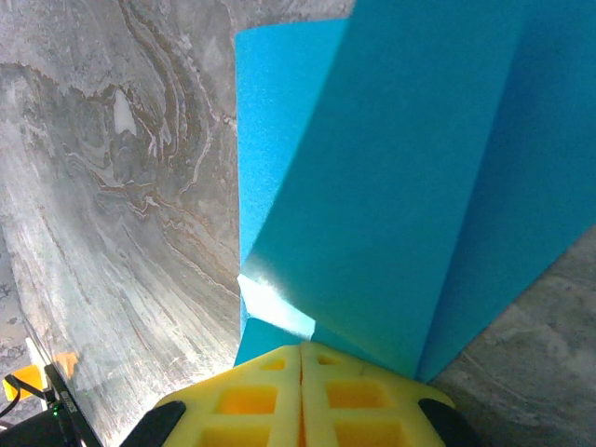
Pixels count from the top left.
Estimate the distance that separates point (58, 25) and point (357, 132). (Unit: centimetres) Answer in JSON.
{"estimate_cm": 19.0}
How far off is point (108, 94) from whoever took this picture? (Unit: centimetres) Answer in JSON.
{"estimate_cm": 15.3}
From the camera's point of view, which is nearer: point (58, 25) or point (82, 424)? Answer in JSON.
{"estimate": "point (58, 25)"}
